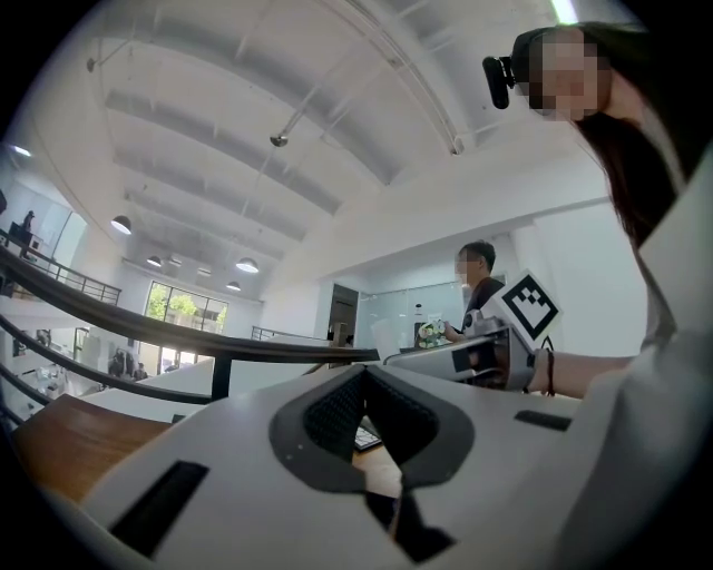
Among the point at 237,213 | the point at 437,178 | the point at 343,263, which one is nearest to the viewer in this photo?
the point at 437,178

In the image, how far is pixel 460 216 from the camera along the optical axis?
5.226ft

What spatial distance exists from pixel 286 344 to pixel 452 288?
11.772 ft

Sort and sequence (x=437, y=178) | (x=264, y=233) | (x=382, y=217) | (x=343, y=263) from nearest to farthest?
(x=437, y=178)
(x=382, y=217)
(x=343, y=263)
(x=264, y=233)

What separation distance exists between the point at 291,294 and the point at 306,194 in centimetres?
260.7

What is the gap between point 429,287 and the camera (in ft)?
12.30

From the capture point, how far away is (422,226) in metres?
1.92

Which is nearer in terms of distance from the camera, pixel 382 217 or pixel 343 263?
pixel 382 217

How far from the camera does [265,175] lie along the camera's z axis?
256.9 cm

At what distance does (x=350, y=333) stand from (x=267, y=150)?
4553 mm

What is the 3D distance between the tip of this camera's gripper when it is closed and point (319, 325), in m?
3.56

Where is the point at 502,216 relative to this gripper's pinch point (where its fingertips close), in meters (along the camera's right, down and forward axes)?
(1.369, -0.711, 1.153)

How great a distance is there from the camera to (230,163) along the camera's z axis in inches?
88.87

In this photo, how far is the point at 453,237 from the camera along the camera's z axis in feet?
5.45

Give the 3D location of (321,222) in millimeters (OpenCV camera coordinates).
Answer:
(-950, -1557, 3972)

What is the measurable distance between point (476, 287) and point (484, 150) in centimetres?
208.8

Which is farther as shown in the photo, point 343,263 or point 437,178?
point 343,263

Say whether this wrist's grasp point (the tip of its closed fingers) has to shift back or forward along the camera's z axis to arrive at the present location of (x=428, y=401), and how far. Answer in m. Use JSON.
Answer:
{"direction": "back", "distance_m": 0.049}

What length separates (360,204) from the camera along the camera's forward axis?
305.3cm

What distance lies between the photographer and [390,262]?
2400 millimetres

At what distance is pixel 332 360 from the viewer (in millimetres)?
770

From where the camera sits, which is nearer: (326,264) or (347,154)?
(347,154)

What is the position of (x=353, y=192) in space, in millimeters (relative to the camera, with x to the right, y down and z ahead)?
(-121, -1878, 3146)

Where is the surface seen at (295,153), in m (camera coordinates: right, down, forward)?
(-1.098, -2.269, 2.354)

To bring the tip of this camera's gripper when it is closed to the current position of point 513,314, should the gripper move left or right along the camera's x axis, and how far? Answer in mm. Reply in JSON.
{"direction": "right", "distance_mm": 133}

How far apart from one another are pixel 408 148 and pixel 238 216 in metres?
4.00

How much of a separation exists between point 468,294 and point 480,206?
2.19 m
